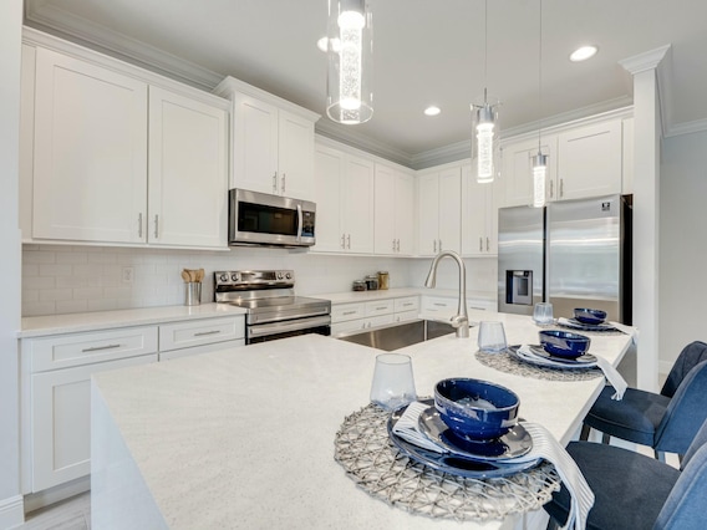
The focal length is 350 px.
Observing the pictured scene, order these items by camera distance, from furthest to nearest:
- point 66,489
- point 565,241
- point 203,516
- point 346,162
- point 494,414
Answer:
point 346,162 → point 565,241 → point 66,489 → point 494,414 → point 203,516

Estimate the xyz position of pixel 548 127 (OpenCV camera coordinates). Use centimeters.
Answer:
(190, -134, 329)

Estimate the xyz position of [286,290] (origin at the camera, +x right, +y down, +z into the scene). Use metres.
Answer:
(-0.64, 0.25, 3.44)

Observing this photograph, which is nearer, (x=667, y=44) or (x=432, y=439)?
(x=432, y=439)

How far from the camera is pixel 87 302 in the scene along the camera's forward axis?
7.78 feet

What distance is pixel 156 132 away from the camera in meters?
2.37

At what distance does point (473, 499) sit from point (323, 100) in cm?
342

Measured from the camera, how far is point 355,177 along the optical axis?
378 centimetres

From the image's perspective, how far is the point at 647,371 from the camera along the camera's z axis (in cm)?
245

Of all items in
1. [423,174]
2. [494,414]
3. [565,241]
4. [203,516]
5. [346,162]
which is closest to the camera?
[203,516]

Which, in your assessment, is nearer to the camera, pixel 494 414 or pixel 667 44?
pixel 494 414

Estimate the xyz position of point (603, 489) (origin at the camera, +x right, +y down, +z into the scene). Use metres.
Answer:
(0.66, 0.60, 0.89)

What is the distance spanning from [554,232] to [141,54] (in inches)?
136

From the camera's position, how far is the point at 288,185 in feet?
9.92

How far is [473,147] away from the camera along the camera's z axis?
170 cm

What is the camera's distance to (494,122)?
1.61 metres

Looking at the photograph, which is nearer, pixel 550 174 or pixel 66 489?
pixel 66 489

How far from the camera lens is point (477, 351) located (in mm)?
1383

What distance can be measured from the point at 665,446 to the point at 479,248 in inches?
108

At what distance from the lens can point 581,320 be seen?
1.84m

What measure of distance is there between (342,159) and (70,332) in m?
2.68

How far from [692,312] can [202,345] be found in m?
4.83

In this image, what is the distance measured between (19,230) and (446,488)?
83.6 inches
